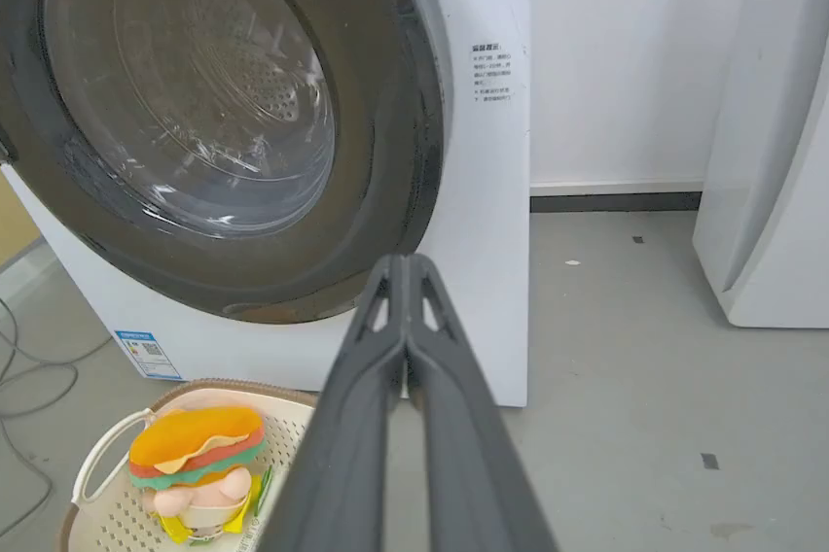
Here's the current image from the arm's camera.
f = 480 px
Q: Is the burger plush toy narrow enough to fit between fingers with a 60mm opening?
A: no
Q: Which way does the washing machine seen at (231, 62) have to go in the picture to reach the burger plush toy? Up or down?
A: down
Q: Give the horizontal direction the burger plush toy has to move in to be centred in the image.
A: right
